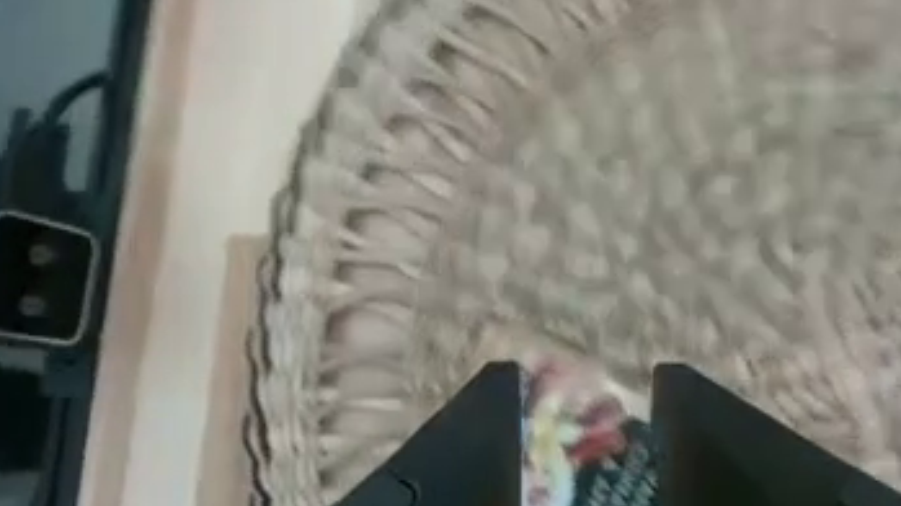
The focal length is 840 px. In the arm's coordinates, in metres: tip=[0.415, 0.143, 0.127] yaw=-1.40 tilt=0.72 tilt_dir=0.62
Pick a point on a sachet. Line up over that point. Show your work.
Sachet: pixel (610, 489)
Where the gripper would land: (716, 440)
Offset right in the image ≈ -0.029 m
Offset up in the image ≈ -0.013 m
Image right, in the arm's axes = (cos(yaw), sin(yaw)) = (cos(-1.40), sin(-1.40)) = (0.170, -0.985)
Image up, in the arm's axes = (-sin(yaw), cos(yaw)) = (0.985, 0.170)
Move = offset right × image right + offset up × image up = -0.029 × (0.170, -0.985) + (-0.013) × (0.985, 0.170) = (-0.018, 0.026) m
Target = tip + move = (0.415, 0.143) + (-0.018, 0.026) = (0.397, 0.169) m
Distance to move = √((-0.018)² + 0.026²) = 0.032 m
Lined up before moving (within 0.02 m)? 0.032 ≥ 0.02, so no
